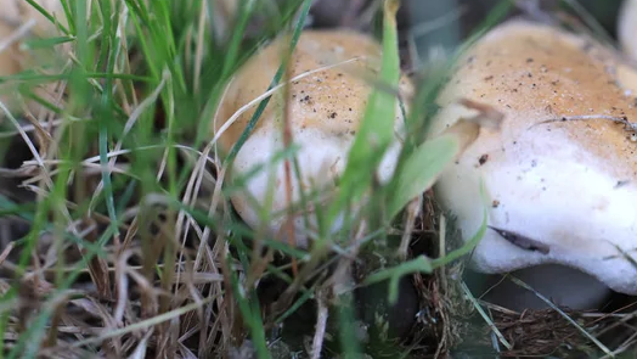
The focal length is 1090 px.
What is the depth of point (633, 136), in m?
0.307
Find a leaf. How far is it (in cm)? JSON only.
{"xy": [373, 118], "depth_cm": 26.9}
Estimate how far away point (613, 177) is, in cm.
29.2
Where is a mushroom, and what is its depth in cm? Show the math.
Position in the image: (308, 122)
Edge pixels: (257, 226), (347, 29)
Size in pixels = √((347 - 257)² + (226 - 29)²) = 217 px
Physical size ≈ 6.0 cm
Depth = focal length · physical size / size in pixels = 1090 · 6.0 / 217 = 30.1 cm
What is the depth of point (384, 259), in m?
0.288
